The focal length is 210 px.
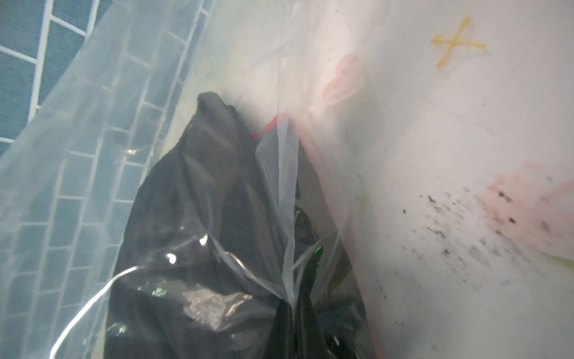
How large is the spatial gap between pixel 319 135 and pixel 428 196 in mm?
87

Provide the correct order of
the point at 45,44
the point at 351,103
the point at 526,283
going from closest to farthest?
1. the point at 526,283
2. the point at 351,103
3. the point at 45,44

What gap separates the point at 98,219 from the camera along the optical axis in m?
0.48

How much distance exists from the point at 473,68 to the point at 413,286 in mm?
113

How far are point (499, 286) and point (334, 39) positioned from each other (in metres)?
0.18

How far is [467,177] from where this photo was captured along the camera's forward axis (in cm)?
10.4

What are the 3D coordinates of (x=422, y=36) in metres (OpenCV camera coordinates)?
(0.084, -0.082, 0.129)

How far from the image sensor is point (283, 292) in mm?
102

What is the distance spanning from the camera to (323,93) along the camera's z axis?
0.17 meters

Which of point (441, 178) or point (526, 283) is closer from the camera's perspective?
point (526, 283)

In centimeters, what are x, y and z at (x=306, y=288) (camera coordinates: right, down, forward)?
(1.0, 4.9, 9.9)

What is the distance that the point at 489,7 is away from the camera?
109 mm

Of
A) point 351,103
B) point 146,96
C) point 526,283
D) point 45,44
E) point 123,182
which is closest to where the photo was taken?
point 526,283

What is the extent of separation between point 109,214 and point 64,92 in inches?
10.19

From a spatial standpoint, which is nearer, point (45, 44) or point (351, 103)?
point (351, 103)

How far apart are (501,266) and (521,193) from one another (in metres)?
0.03

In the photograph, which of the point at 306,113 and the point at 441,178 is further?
the point at 306,113

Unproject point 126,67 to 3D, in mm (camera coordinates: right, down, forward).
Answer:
(-272, -176, 360)

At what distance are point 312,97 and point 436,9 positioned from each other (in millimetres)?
92

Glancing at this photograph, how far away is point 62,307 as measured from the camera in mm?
556

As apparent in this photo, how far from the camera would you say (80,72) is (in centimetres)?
33.6

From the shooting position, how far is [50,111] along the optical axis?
1.121 ft

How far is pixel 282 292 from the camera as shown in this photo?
10.5 cm
